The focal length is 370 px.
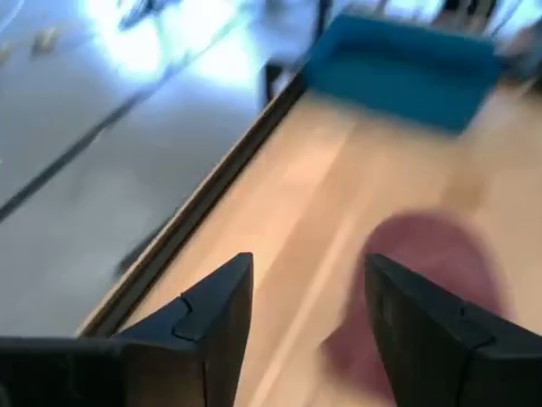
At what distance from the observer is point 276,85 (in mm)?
586

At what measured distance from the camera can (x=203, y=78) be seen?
205.4 cm

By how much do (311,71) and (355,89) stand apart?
0.232 feet

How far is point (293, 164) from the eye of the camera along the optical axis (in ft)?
1.602

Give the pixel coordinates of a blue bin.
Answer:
[400, 74]

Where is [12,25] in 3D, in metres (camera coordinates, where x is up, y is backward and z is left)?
(1.237, -2.517, 1.796)

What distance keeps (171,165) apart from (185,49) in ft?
3.414

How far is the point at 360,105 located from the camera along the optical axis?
21.55 inches

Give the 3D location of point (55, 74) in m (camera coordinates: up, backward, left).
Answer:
(0.755, -2.116, 1.257)

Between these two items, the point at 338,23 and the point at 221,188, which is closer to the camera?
the point at 221,188

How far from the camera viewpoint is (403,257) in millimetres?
351

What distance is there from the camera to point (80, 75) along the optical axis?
2.104 m

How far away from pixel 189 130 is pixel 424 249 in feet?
5.141

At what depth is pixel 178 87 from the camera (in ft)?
6.585

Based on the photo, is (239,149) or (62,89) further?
(62,89)

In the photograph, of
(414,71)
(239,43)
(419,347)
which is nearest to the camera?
(419,347)

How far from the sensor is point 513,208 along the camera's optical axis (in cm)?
43.3

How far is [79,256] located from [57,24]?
203.8 cm
